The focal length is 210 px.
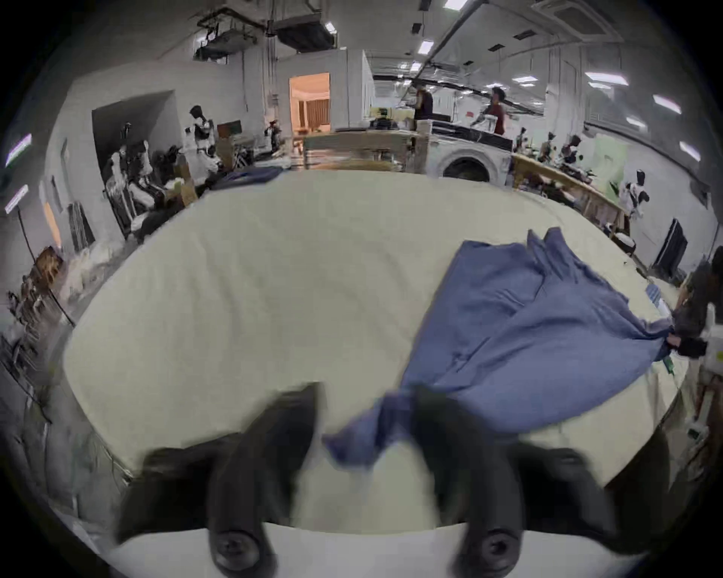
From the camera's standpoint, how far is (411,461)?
0.477 ft

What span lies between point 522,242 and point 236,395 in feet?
2.018

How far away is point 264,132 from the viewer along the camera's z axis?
8.315 ft

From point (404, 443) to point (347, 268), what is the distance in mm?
248

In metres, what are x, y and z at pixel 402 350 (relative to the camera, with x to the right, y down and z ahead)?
(0.044, 0.067, 0.226)

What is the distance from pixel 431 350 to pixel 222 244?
1.423 ft

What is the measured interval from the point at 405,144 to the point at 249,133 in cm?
517.3

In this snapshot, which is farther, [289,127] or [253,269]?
[289,127]

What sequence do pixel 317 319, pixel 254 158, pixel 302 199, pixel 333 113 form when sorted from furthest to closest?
1. pixel 333 113
2. pixel 254 158
3. pixel 302 199
4. pixel 317 319

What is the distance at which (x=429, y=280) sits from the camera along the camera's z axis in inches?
12.26

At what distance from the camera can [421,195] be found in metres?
0.610

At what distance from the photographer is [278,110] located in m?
4.162

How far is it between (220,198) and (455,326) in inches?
32.98

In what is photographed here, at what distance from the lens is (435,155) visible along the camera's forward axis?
3.650 feet

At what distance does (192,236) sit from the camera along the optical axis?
425 millimetres

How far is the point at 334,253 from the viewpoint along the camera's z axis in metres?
0.357

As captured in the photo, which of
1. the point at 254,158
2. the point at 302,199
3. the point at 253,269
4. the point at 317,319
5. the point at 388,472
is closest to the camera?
the point at 388,472

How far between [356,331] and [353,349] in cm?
2.3

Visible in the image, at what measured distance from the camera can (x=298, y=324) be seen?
0.816 feet

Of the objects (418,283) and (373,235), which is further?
(373,235)

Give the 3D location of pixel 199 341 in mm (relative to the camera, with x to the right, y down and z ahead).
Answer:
(-212, 68, 221)

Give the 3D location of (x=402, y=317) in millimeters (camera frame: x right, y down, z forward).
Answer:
(50, 34, 261)

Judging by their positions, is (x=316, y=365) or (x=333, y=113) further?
(x=333, y=113)
